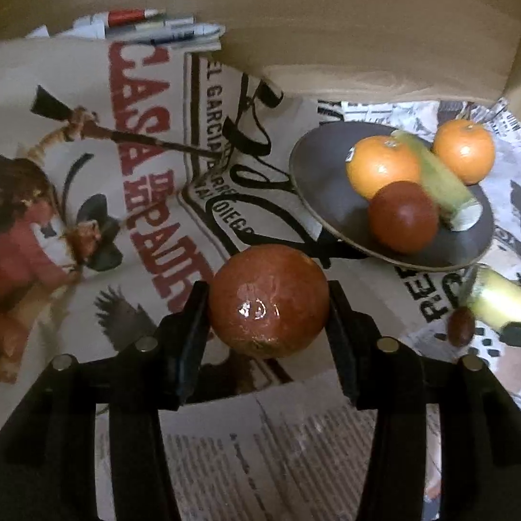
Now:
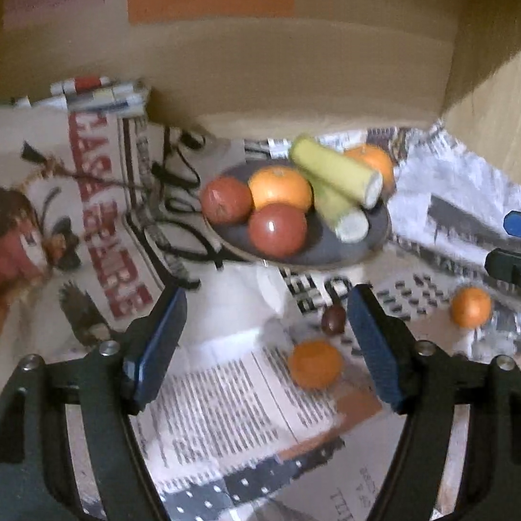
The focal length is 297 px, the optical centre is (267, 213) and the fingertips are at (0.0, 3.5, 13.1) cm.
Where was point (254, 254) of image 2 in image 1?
[369, 246]
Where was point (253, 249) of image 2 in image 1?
[370, 240]
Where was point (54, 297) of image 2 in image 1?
[91, 313]
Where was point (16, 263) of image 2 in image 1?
[28, 263]
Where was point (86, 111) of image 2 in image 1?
[135, 43]
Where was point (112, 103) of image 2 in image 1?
[172, 35]
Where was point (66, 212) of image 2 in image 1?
[99, 188]
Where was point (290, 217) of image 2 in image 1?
[424, 203]
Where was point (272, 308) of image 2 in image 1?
[396, 314]
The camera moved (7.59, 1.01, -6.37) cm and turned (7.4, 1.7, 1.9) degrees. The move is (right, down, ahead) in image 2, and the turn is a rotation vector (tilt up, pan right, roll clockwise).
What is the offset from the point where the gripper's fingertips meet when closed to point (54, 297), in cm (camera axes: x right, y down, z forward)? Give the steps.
Match in image 1: (91, 313)
Lens distortion: too large to triangulate
Estimated depth ≈ 20.2 cm
Right of the camera ≈ -18.7 cm
Down from the camera ≈ 7.3 cm
Offset = (right, down, depth) - fingertips = (-18.7, 7.3, 20.2) - (0.0, 3.5, 13.1) = (-18.7, 3.8, 7.1) cm
If I closed now, would that point be between the fingertips? no
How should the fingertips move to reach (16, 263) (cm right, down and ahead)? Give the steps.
Match in image 1: (28, 263)
Lens distortion: too large to triangulate
Estimated depth ≈ 20.4 cm
Right of the camera ≈ -24.2 cm
Down from the camera ≈ 4.8 cm
Offset = (right, down, depth) - fingertips = (-24.2, 4.8, 20.4) - (0.0, 3.5, 13.1) = (-24.2, 1.3, 7.3) cm
If I closed now, would that point be between the fingertips? no
